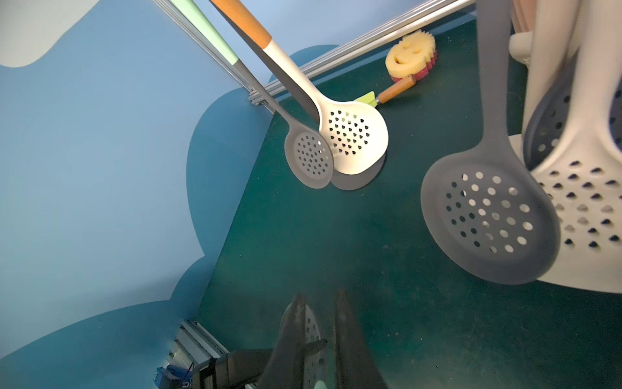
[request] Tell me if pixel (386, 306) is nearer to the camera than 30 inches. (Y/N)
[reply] Y
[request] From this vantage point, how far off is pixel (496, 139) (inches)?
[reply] ~6 inches
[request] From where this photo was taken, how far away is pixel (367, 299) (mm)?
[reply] ~348 millimeters
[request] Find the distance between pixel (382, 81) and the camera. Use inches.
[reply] ~21 inches
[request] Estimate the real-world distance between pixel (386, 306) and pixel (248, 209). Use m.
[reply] ~0.47 meters
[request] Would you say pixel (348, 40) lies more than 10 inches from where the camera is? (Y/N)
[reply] Y
